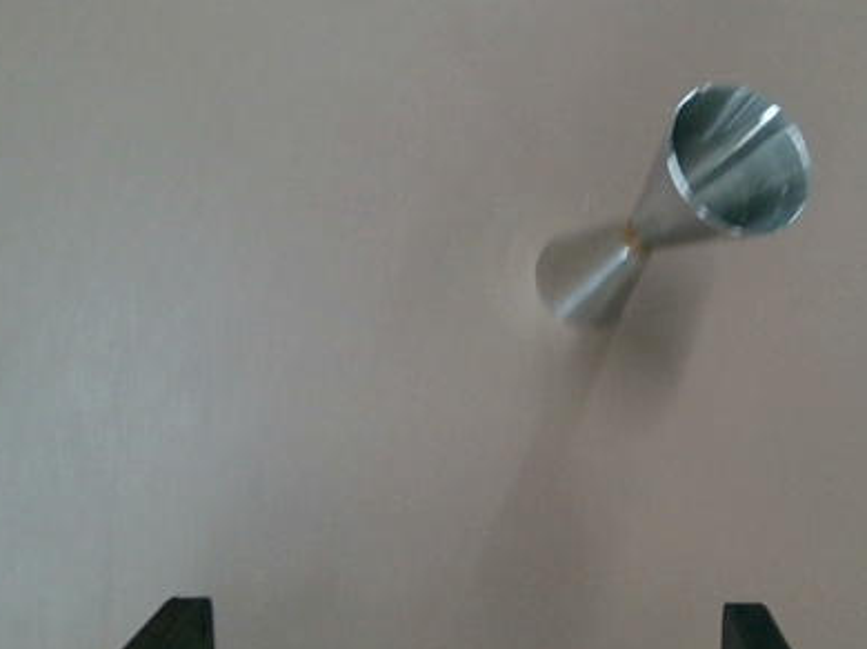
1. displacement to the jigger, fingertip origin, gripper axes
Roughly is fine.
Right 74 mm; up 89 mm; forward 115 mm
